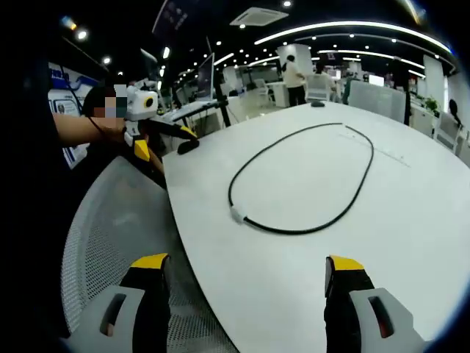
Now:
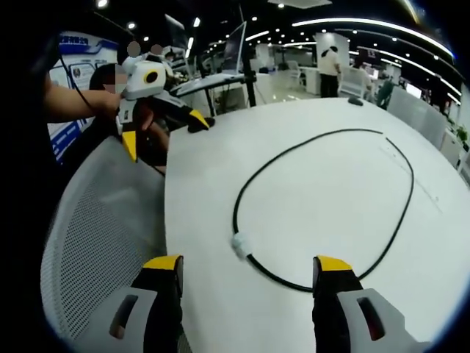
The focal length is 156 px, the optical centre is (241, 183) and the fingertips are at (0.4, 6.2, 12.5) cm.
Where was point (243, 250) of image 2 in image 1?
[240, 214]
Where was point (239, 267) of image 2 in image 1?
[239, 230]
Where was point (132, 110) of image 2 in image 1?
[137, 128]
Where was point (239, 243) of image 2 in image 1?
[236, 210]
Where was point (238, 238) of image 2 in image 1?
[234, 208]
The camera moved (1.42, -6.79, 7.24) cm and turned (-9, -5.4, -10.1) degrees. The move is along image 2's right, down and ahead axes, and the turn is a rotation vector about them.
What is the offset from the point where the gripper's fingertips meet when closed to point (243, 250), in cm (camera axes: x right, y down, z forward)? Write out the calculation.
In image 1: (240, 214)
Lens distortion: small
Corrected for the turn = (240, 214) rotated by (9, 5.4, 10.1) degrees = (251, 190)
Parallax in y = 190 - 250 = -60 px
Pixels from centre = 190 - 183 = 7 px
Depth = (focal length · move down - pixels from centre · move ahead) / parallax = (156 · (-6.79) - 7 · 7.24) / (-60) = (-1059.24 - 50.68) / (-60) = -1109.92 / (-60) = 18.5 cm
Right of the camera ≈ 0.2 cm
Down from the camera ≈ 8.5 cm
From the fingertips = (right, down, depth) - fingertips = (0.2, 8.5, 18.5) - (0.4, 6.2, 12.5) = (-0.2, 2.3, 6.0) cm
Between the fingers? no
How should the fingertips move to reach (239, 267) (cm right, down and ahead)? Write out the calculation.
In image 1: (239, 230)
Lens distortion: too large to triangulate
Estimated depth ≈ 17.9 cm
Right of the camera ≈ -0.3 cm
Down from the camera ≈ 10.8 cm
From the fingertips = (right, down, depth) - fingertips = (-0.3, 10.8, 17.9) - (0.4, 6.2, 12.5) = (-0.7, 4.6, 5.4) cm
Between the fingers? no
